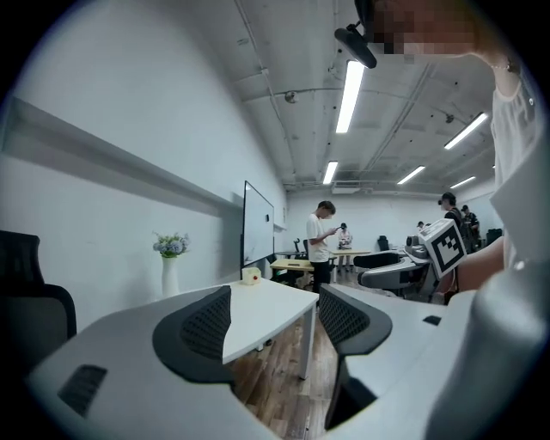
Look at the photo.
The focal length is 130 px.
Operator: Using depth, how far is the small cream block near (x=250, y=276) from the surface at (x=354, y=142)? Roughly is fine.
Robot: about 393cm
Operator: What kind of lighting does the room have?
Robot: Bright overhead strip lights
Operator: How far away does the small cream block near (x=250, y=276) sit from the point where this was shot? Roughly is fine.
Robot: about 92cm
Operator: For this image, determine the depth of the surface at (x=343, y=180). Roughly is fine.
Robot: about 448cm
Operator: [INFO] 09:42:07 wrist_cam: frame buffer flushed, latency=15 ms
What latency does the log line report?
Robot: 15 ms
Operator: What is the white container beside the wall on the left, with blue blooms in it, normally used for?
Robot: It is a vase, used for holding and displaying flowers.
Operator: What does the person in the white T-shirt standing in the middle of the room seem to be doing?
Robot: They seem to be looking down at something held in their hands.
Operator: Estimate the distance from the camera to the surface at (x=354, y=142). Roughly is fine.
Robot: about 284cm
